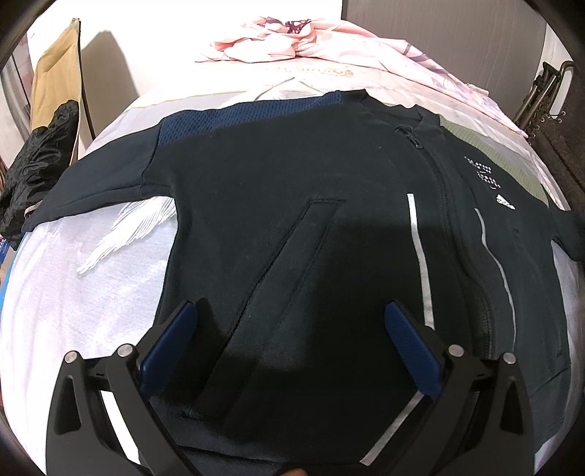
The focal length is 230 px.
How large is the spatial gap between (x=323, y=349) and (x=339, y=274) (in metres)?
0.040

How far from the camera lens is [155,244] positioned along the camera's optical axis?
14.0cm

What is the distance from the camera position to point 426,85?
368mm

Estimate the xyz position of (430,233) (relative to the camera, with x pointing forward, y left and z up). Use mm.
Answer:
(127, -92, 5)

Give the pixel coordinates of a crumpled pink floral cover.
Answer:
(292, 40)

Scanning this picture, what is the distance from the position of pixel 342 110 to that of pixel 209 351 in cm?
26.4

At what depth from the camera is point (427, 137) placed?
19.0cm

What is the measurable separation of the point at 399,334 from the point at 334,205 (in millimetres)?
84

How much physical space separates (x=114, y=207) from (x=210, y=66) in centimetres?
47.7

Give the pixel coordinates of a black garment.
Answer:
[33,168]

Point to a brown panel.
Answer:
(51,84)

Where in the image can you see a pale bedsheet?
[73, 293]

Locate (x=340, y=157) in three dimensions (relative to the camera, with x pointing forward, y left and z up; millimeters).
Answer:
(159, -38, 63)

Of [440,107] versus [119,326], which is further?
[440,107]

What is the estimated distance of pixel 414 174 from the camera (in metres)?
0.151

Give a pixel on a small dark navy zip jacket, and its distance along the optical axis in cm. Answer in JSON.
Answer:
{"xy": [292, 204], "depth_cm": 13.7}

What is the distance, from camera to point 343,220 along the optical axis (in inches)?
5.18

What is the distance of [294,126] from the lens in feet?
0.634

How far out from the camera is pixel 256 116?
0.215m

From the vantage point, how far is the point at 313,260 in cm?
11.9

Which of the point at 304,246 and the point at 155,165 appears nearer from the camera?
the point at 304,246

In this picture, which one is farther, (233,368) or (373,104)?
(373,104)
